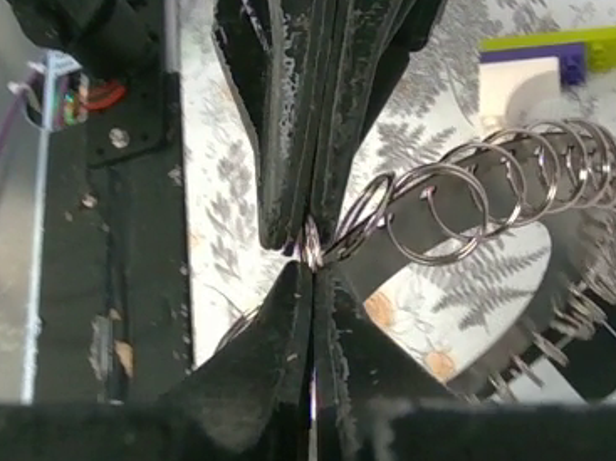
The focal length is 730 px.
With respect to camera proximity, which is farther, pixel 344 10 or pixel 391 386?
pixel 344 10

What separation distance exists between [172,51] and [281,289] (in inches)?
20.10

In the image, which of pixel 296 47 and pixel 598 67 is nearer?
pixel 296 47

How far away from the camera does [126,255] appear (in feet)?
1.738

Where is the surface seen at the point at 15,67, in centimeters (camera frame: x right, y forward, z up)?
(-26.6, 65.6, 14.9)

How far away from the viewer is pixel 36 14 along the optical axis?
49.7 centimetres

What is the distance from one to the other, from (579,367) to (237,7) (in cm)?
28.5

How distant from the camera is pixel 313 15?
0.142m

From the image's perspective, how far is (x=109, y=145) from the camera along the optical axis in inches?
22.47

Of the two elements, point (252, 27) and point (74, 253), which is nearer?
point (252, 27)

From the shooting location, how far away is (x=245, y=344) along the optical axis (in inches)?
3.91

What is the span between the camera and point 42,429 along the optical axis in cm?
3.4

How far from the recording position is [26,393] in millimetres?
513

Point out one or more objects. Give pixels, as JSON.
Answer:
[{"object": "keyring", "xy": [501, 180]}]

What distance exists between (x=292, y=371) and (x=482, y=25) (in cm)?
46.2

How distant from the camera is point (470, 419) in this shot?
0.034 m

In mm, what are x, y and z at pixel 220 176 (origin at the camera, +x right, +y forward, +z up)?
(-63, 531, 40)

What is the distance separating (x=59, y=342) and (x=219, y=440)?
509mm
